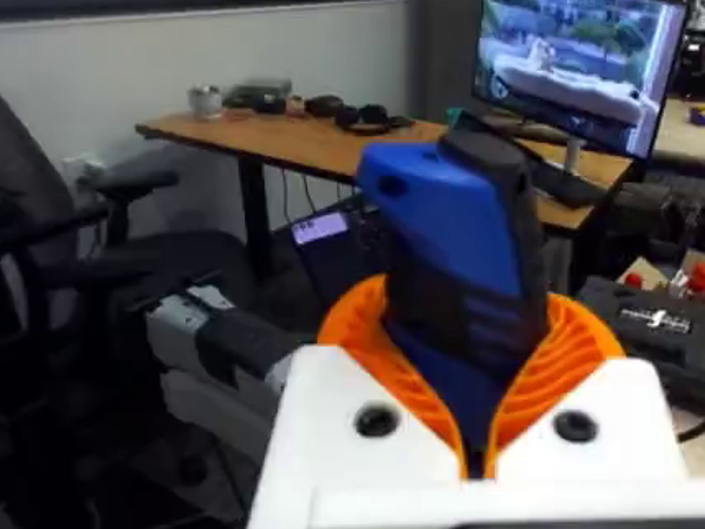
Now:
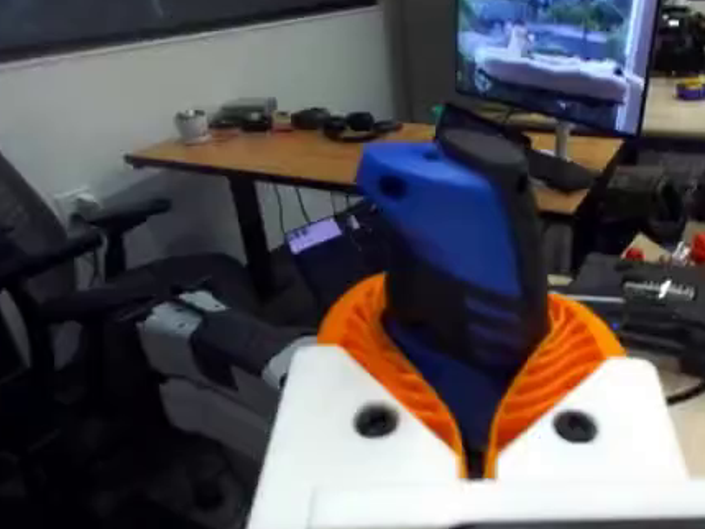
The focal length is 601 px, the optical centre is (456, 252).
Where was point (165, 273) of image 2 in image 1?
[168, 251]
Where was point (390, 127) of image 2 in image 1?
[402, 123]
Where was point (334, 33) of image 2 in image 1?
[355, 23]
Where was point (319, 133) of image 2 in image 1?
[331, 122]
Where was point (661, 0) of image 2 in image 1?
[684, 27]
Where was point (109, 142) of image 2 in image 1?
[122, 111]
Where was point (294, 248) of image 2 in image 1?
[298, 239]
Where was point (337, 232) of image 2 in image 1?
[343, 228]
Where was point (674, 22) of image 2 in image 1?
[694, 46]
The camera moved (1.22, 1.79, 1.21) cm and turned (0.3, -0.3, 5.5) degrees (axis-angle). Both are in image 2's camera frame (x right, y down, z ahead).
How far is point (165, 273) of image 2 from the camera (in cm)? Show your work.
Match in image 1: (168, 251)
Lens distortion: small
Without the rotation = (168, 251) rotated by (-0.3, 0.3, -5.5) degrees = (173, 282)
Parallax in y = 282 - 273 = 9 px, too small to triangulate
Estimated depth ~ 187.5 cm
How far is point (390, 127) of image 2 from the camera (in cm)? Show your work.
Match in image 1: (402, 123)
Lens distortion: small
Without the rotation = (402, 123) rotated by (-0.3, 0.3, -5.5) degrees = (393, 132)
Parallax in y = 132 - 127 = 5 px, too small to triangulate
Estimated depth ~ 212.6 cm
